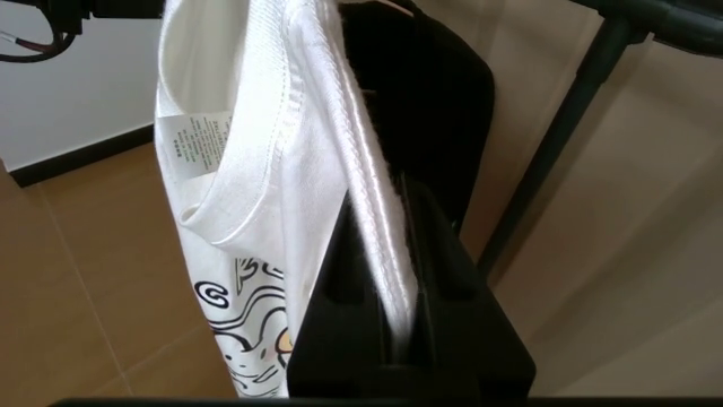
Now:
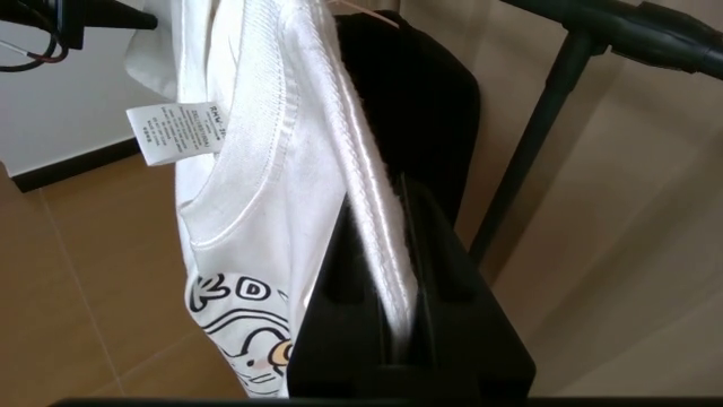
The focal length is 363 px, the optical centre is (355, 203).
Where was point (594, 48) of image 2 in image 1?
[633, 36]
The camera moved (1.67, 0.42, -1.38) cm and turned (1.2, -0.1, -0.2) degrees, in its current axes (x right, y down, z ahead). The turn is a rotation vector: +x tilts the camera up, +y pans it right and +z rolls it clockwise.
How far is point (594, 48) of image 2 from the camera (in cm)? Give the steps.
Same point in image 1: (633, 36)
Lens distortion: too large to triangulate
Depth ≈ 25.6 cm
